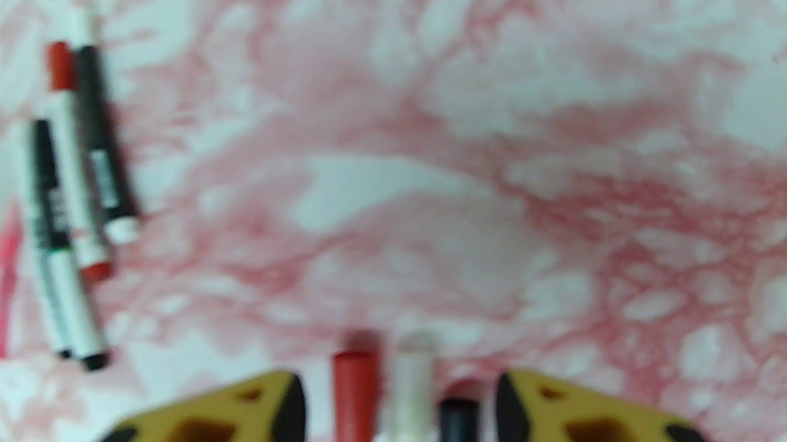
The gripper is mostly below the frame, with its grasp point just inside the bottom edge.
To line the hand up with the black cap located at <457, 413>, how far left or right, and how far up or down? Answer: 1.7cm right / 6.7cm down.
The red cap located at <356, 367> sits on which side of the fingers, left or right? Answer: Left.
